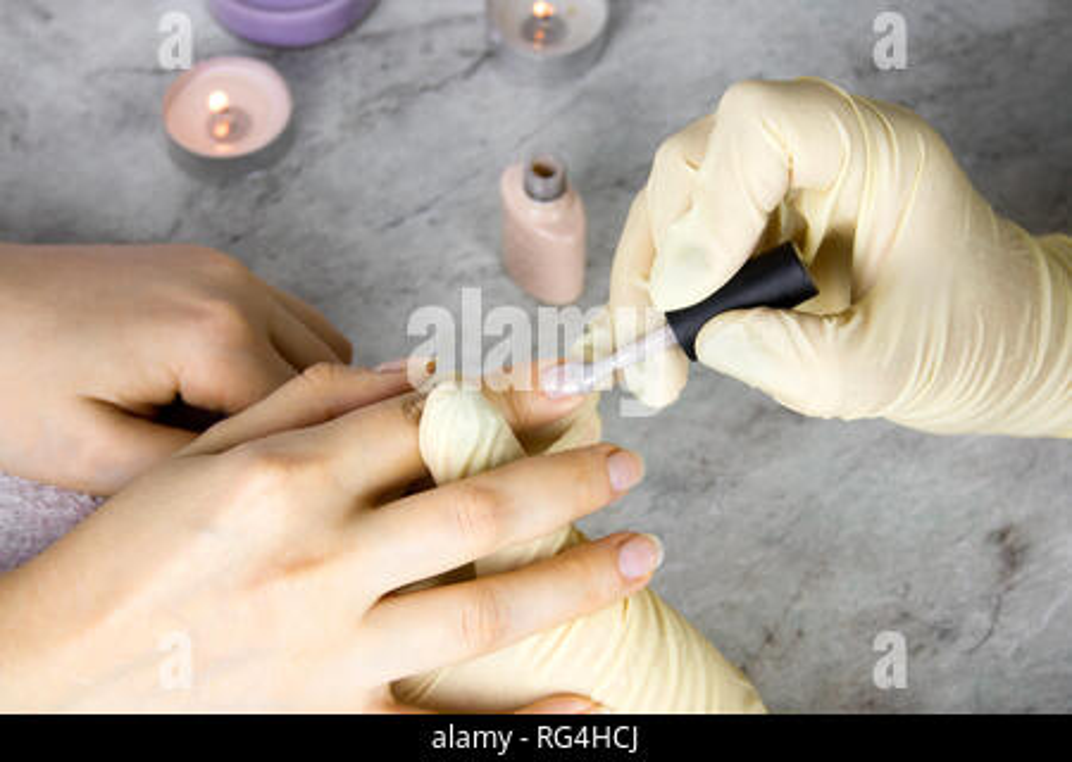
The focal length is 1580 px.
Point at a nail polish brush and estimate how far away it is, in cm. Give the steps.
Pixel: (689, 322)
Opposite edges: (546, 391), (804, 267)
Span in pixels = sqrt((804 - 546)**2 + (391 - 267)**2) = 286 px
Real span ~ 6.8 cm
Distance = focal length * real span / span in pixels = 1580 * 6.8 / 286 = 37.6 cm
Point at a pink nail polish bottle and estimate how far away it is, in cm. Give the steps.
Pixel: (544, 229)
Opposite edges: (532, 158), (556, 303)
Span in pixels = sqrt((556 - 532)**2 + (303 - 158)**2) = 147 px
Real span ~ 4.3 cm
Distance = focal length * real span / span in pixels = 1580 * 4.3 / 147 = 46.2 cm
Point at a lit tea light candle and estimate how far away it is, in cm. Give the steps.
Pixel: (229, 113)
Opposite edges: (165, 115), (291, 108)
Span in pixels = sqrt((291 - 165)**2 + (115 - 108)**2) = 126 px
Real span ~ 4.1 cm
Distance = focal length * real span / span in pixels = 1580 * 4.1 / 126 = 51.4 cm
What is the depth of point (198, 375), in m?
0.416
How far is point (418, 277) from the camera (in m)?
0.494
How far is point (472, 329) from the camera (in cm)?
48.5
